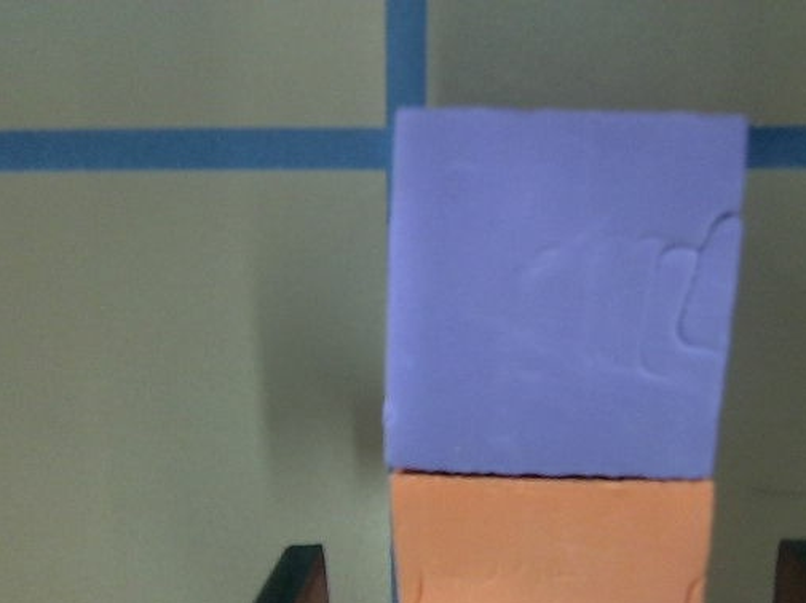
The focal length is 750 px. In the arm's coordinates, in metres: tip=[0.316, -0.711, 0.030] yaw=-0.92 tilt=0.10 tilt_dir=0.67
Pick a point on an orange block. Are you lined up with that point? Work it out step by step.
Orange block: pixel (553, 591)
Going straight down, the gripper lands at: (550, 561)
Error right in the image ≈ -0.001 m
Error up in the image ≈ 0.006 m (measured parallel to the ground, though from here the point appears below the landing spot)
Image right, in the arm's axes = (cos(yaw), sin(yaw)) = (cos(-0.92), sin(-0.92)) = (0.606, -0.796)
Image up, in the arm's axes = (-sin(yaw), cos(yaw)) = (0.796, 0.606)
Move = error right × image right + error up × image up = -0.001 × (0.606, -0.796) + 0.006 × (0.796, 0.606) = (0.004, 0.004) m
Target = tip + move = (0.316, -0.711) + (0.004, 0.004) = (0.320, -0.707) m
Length of the move = √(0.004² + 0.004²) = 0.006 m
Lined up (within 0.02 m)? 0.006 < 0.02, so yes
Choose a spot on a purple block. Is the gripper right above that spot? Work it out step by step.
Purple block: pixel (564, 267)
Going straight down, the gripper lands at: (550, 561)
Error right in the image ≈ 0.001 m
Error up in the image ≈ 0.061 m
Image right, in the arm's axes = (cos(yaw), sin(yaw)) = (cos(-0.92), sin(-0.92)) = (0.606, -0.796)
Image up, in the arm's axes = (-sin(yaw), cos(yaw)) = (0.796, 0.606)
Move = error right × image right + error up × image up = 0.001 × (0.606, -0.796) + 0.061 × (0.796, 0.606) = (0.049, 0.036) m
Target = tip + move = (0.316, -0.711) + (0.049, 0.036) = (0.365, -0.675) m
Length of the move = √(0.049² + 0.036²) = 0.061 m
Lined up (within 0.02 m)? 0.061 ≥ 0.02, so no
